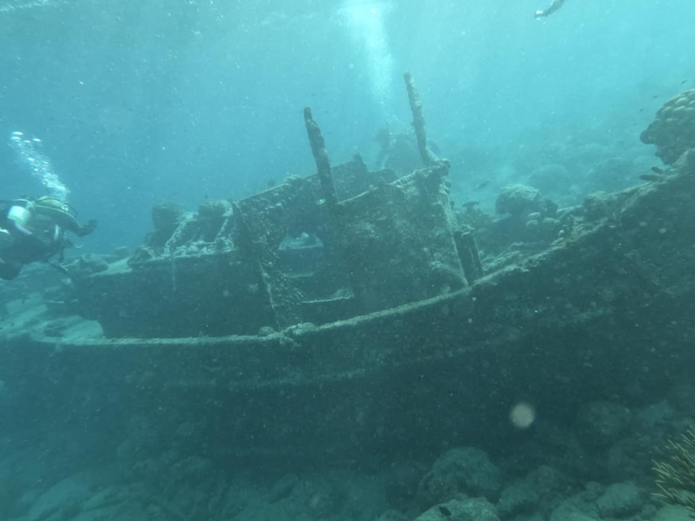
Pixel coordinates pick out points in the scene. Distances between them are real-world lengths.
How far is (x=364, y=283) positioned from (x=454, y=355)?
2.36m

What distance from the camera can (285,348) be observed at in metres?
6.97

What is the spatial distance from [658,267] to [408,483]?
474 centimetres

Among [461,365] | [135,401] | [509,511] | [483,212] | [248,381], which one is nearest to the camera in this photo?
[509,511]

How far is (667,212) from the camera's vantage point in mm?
5287

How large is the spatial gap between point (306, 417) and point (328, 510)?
4.99ft

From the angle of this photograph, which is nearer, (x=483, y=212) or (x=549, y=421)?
(x=549, y=421)

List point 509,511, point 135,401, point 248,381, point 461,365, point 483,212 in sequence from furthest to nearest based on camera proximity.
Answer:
1. point 483,212
2. point 135,401
3. point 248,381
4. point 461,365
5. point 509,511

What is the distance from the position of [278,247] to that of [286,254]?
8.90 feet

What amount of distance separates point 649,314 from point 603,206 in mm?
3568

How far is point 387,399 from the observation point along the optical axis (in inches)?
268

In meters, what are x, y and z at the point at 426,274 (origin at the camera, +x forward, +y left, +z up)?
(7.92, -1.51, -0.28)

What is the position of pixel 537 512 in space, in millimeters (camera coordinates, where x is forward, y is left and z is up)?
(5206, -2386, -3169)

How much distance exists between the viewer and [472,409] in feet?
21.1

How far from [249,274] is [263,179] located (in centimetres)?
4605

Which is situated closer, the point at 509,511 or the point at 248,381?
the point at 509,511

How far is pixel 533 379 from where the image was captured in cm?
600

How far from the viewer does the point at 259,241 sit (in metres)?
8.91

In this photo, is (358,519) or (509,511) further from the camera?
(358,519)

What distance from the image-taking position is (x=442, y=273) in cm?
773

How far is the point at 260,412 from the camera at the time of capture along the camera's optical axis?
771 centimetres

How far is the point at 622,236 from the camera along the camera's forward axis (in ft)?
17.7

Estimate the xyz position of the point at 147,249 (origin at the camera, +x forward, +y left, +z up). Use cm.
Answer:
(1232, 574, 30)
